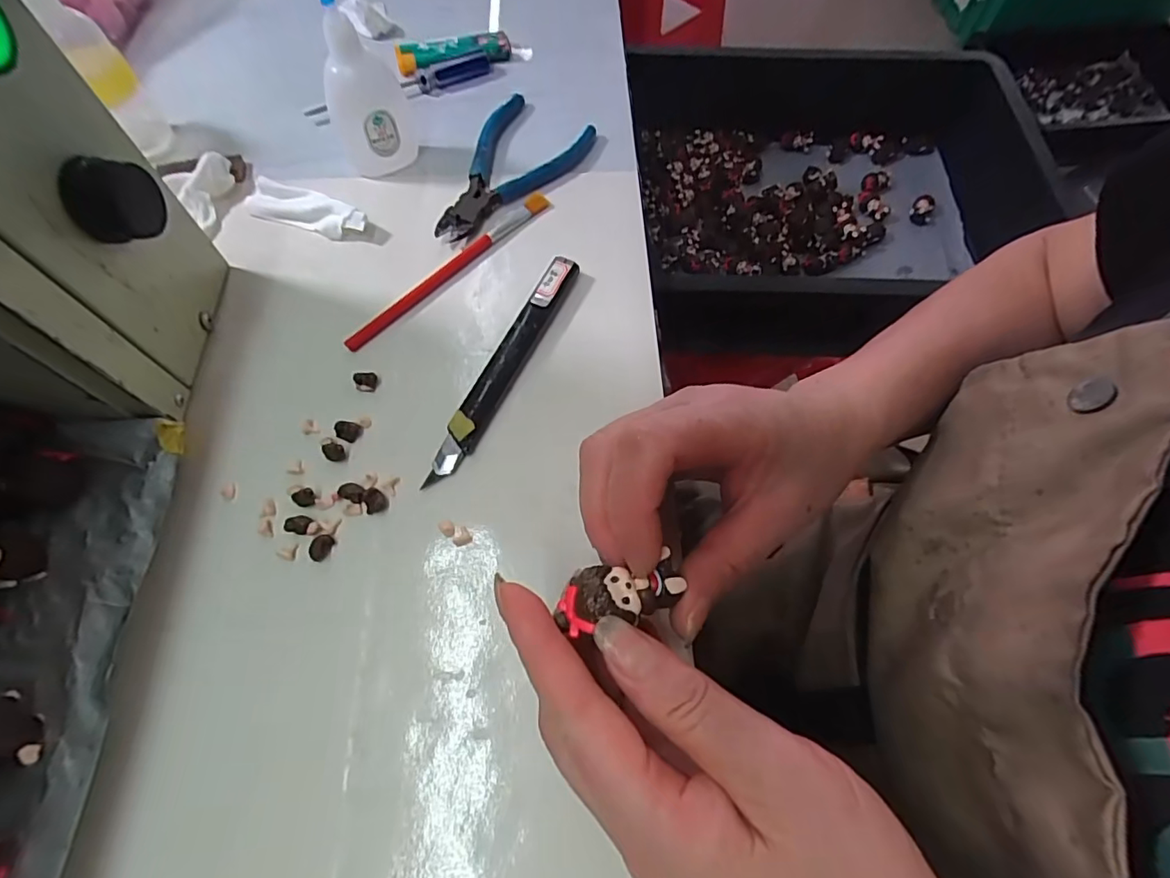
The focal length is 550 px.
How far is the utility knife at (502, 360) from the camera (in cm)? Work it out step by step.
Edges: (568, 258), (428, 486)
Physical size parallel to the image plane: about 13.3 cm
Size in pixels = sqrt((568 - 428)^2 + (486 - 258)^2) = 268 px
Depth = focal length * physical size / size in pixels = 550 * 13.3 / 268 = 27.3 cm
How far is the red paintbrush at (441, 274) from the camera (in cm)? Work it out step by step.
Edges: (345, 346), (545, 197)
Physical size parallel to the image plane: about 13.8 cm
Size in pixels = sqrt((545 - 345)^2 + (346 - 197)^2) = 249 px
Depth = focal length * physical size / size in pixels = 550 * 13.8 / 249 = 30.5 cm
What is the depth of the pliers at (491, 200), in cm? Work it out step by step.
Edges: (520, 94), (449, 243)
Physical size parallel to the image plane: about 9.9 cm
Size in pixels = sqrt((520 - 449)^2 + (243 - 94)^2) = 165 px
Depth = focal length * physical size / size in pixels = 550 * 9.9 / 165 = 33.0 cm
